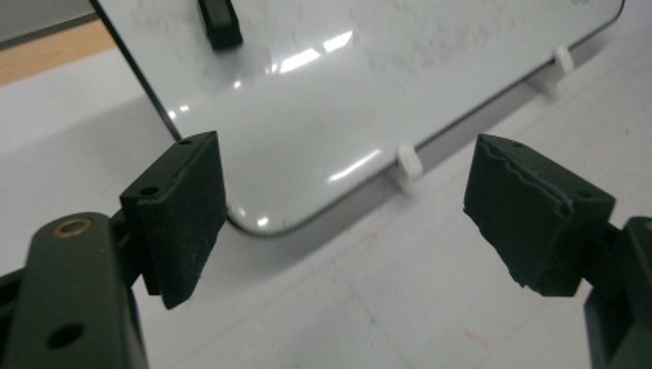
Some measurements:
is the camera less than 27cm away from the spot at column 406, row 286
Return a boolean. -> true
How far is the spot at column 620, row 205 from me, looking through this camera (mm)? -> 226mm
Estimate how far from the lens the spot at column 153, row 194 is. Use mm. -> 76mm
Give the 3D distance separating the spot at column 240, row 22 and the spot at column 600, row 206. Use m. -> 0.168m
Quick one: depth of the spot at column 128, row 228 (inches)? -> 3.0in
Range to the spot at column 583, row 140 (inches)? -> 10.1in
